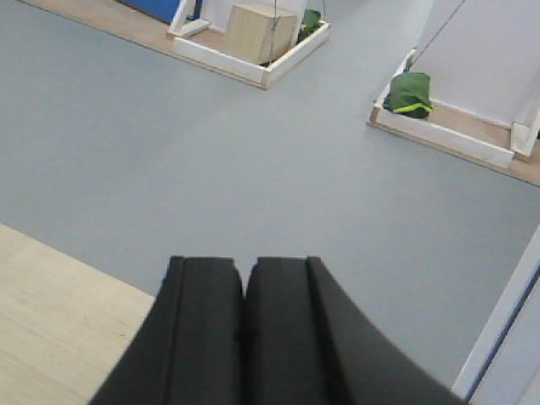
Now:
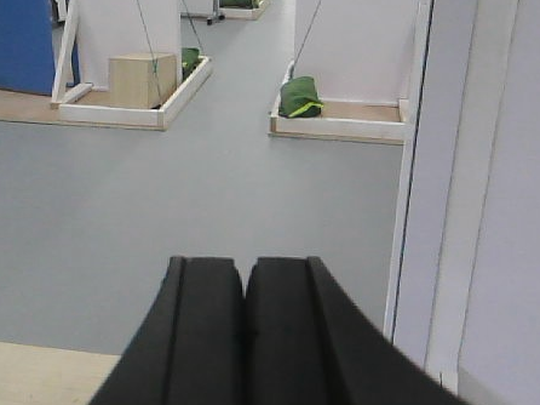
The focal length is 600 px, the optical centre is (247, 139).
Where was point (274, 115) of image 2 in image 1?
[378, 105]
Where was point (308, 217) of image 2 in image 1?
[383, 222]
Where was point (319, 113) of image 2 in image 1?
[425, 116]
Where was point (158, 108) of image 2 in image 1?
[265, 66]
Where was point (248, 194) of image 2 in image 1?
[330, 180]
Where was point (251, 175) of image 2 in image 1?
[338, 161]
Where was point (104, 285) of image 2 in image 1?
[173, 231]
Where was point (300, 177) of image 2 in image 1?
[387, 178]
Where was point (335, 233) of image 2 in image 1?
[406, 248]
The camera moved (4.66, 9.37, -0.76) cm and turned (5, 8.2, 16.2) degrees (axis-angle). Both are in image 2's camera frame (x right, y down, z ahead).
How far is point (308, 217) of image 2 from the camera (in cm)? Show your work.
In image 1: (383, 222)
Lens distortion: small
With the camera's turn undone = (383, 222) rotated by (-5, -8.2, -16.2) degrees = (322, 244)
Parallax in y = 244 − 217 = 27 px
Pixels from centre = 244 − 139 = 105 px
Depth = (focal length × move down − pixels from centre × move ahead) ÷ parallax = (600 × 9.37 − 105 × (-0.76)) ÷ 27 = (5622 − (-79.8)) ÷ 27 = 5701.8 ÷ 27 = 211.2 cm
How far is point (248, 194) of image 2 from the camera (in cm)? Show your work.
In image 1: (330, 180)
Lens distortion: small
With the camera's turn undone = (330, 180) rotated by (-5, -8.2, -16.2) degrees = (260, 219)
Parallax in y = 219 − 194 = 25 px
Pixels from centre = 219 − 139 = 80 px
Depth = (focal length × move down − pixels from centre × move ahead) ÷ parallax = (600 × 9.37 − 80 × (-0.76)) ÷ 25 = (5622 − (-60.8)) ÷ 25 = 5682.8 ÷ 25 = 227.3 cm
